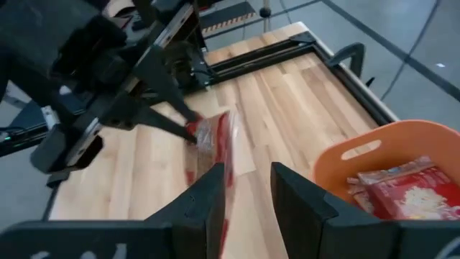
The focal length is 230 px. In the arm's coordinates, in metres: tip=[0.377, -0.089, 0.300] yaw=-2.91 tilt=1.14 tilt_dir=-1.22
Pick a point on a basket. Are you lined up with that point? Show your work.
Basket: at (412, 139)
Spot straight below the gripper: below the picture
Offset right in the picture: about 0.201 m
Offset up in the picture: about 0.152 m
Picture right, in the arm's axes = (cos(yaw), sin(yaw)) = (cos(-2.91), sin(-2.91)) = (-0.973, -0.230)
Picture up, in the arm's axes = (-sin(yaw), cos(yaw)) = (0.230, -0.973)
Move = offset right * picture right + offset up * picture up = 0.201 * (-0.973, -0.230) + 0.152 * (0.230, -0.973) = (-0.161, -0.194) m
New position = tip + move = (0.377, -0.089) + (-0.161, -0.194) = (0.216, -0.283) m
Distance to move = sqrt((-0.161)^2 + (-0.194)^2) = 0.252 m
Lined up (within 0.02 m)? 0.252 >= 0.02, so no
